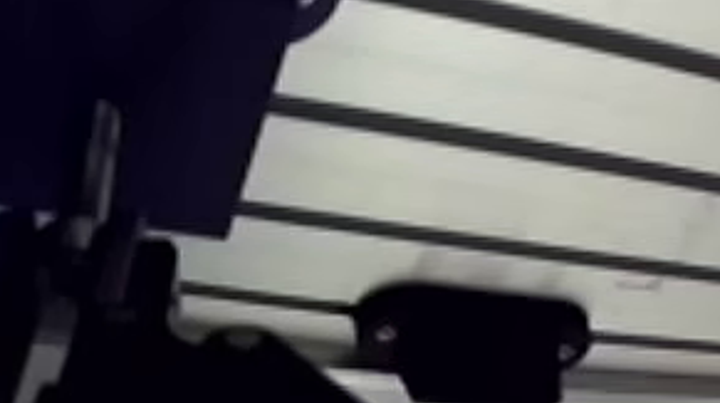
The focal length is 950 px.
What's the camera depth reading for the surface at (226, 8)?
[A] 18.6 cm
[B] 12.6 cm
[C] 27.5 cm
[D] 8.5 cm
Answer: [A] 18.6 cm
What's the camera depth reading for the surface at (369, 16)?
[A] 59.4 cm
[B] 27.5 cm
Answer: [B] 27.5 cm
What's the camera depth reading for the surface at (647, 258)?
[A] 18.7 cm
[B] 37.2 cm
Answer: [B] 37.2 cm
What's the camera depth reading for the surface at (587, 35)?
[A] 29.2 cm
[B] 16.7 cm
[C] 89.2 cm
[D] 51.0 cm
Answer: [A] 29.2 cm
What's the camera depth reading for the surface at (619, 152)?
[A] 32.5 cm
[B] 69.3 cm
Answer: [A] 32.5 cm
